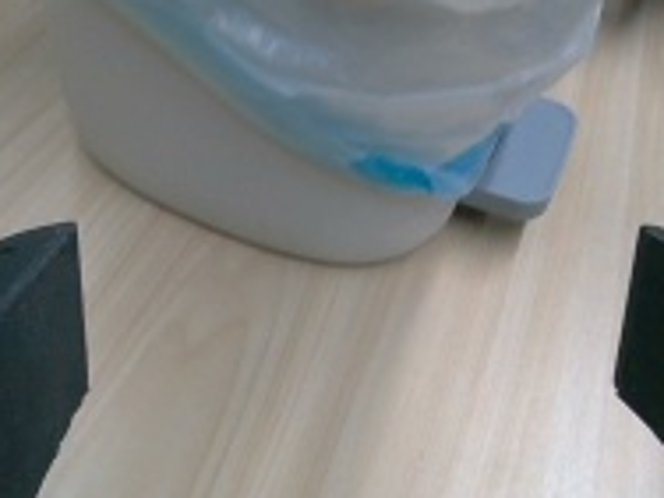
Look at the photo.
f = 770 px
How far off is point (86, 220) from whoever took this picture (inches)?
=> 12.1in
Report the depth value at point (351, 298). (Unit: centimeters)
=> 29.5cm
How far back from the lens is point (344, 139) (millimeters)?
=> 234mm
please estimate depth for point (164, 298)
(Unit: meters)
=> 0.286m
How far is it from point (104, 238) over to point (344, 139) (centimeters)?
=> 11.9cm
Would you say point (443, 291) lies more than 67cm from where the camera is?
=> no
